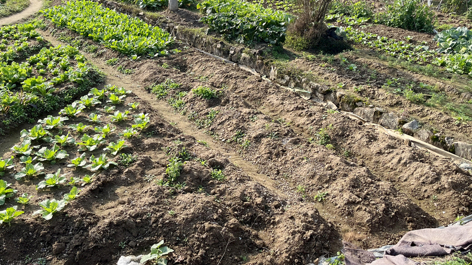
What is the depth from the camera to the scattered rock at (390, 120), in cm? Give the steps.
Edges: (379, 120), (399, 120)
Actual span across the line of sight ~ 31.4 cm
Apparent span = 399 - 379 = 20 px
Focal length ~ 370 px
Distance from the camera = focal length * actual span / apparent span = 370 * 31.4 / 20 = 580.9 cm
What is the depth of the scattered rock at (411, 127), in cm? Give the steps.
Edges: (416, 120), (404, 133)
Actual span across the line of sight ~ 28.3 cm
Apparent span = sqrt((416 - 404)**2 + (133 - 120)**2) = 18 px
Distance from the camera = focal length * actual span / apparent span = 370 * 28.3 / 18 = 581.7 cm
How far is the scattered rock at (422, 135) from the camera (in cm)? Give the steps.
Edges: (414, 133), (431, 140)
Actual span across the line of sight ~ 27.6 cm
Apparent span = sqrt((431 - 414)**2 + (140 - 133)**2) = 18 px
Distance from the camera = focal length * actual span / apparent span = 370 * 27.6 / 18 = 567.3 cm
